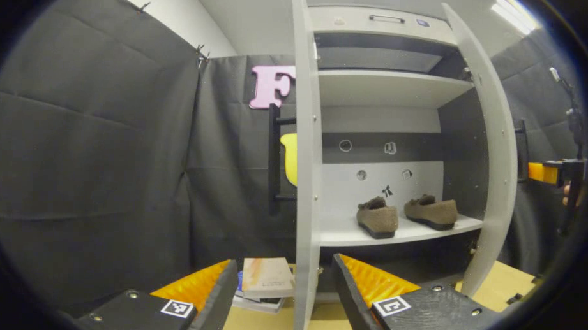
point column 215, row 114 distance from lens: 0.41 m
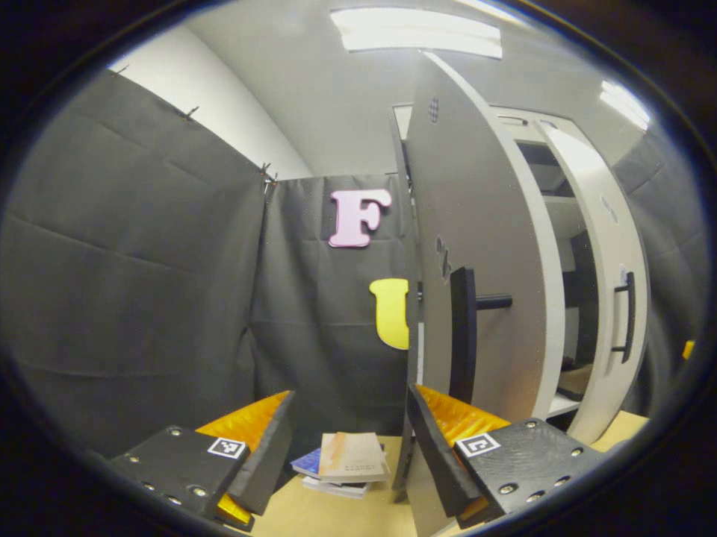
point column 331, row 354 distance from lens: 0.37 m
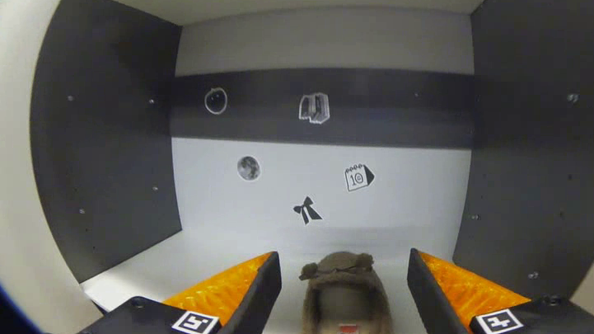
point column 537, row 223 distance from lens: 0.14 m
